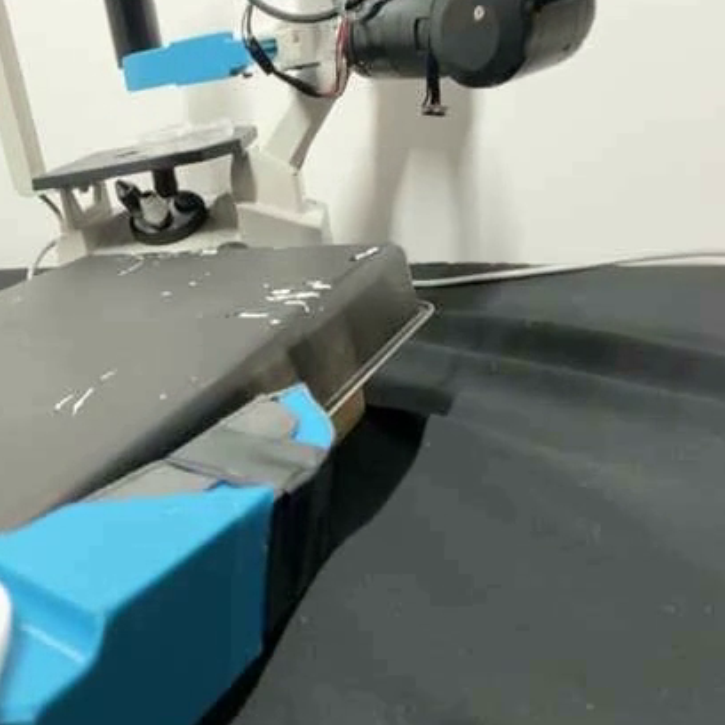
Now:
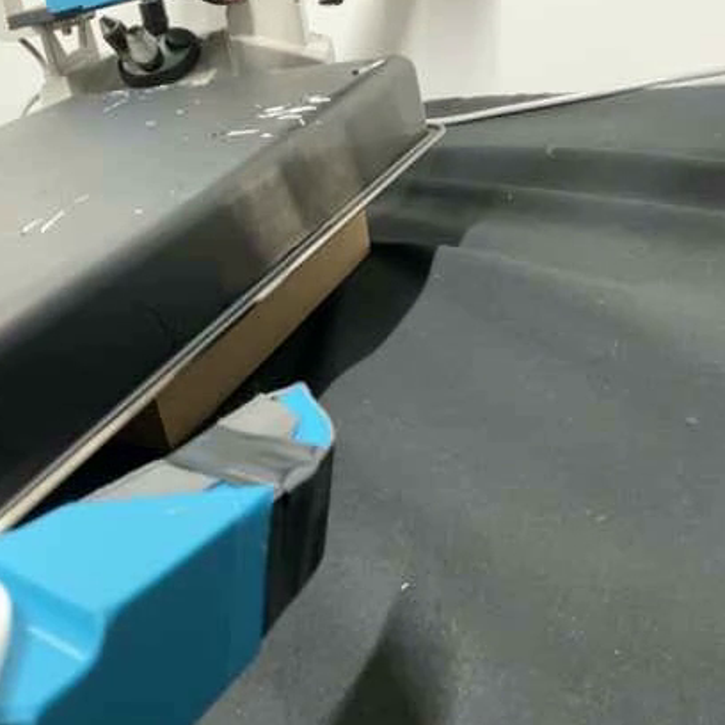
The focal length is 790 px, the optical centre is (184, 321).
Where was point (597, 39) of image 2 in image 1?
[570, 219]
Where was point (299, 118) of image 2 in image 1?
[304, 304]
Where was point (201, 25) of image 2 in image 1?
[207, 189]
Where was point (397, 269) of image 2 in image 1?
[390, 435]
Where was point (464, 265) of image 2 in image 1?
[453, 435]
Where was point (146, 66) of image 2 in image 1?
[157, 226]
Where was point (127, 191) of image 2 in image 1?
[149, 370]
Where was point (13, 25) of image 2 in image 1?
[37, 186]
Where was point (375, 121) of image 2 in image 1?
[371, 305]
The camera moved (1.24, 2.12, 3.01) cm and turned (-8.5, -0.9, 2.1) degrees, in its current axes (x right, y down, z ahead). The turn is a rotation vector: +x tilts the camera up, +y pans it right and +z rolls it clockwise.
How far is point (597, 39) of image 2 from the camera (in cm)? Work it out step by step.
In image 1: (570, 219)
Lens distortion: too large to triangulate
Estimated depth ≈ 64.3 cm
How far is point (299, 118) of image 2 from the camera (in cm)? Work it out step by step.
In image 1: (304, 304)
Lens distortion: small
Corrected for the turn = (304, 304) rotated by (8.5, 0.9, -2.1) degrees = (316, 181)
Disparity in y = 181 - 118 = 63 px
Pixels from centre = 181 - 321 = -140 px
Depth = (focal length × move down - pixels from centre × move ahead) / disparity = (790 × 2.12 - (-140) × 3.01) / 63 = (1674.8 - (-421.4)) / 63 = 2096.2 / 63 = 33.3 cm
